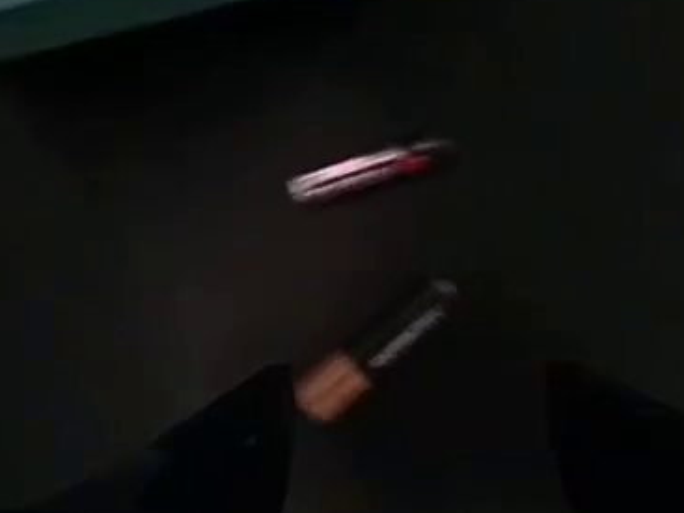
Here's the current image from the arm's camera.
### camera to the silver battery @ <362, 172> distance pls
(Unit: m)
0.178 m.

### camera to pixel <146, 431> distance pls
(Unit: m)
0.178 m.

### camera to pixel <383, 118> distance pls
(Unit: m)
0.184 m.

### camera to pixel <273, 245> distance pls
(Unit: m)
0.182 m.

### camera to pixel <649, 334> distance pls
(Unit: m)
0.168 m.

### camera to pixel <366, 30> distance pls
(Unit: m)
0.188 m.

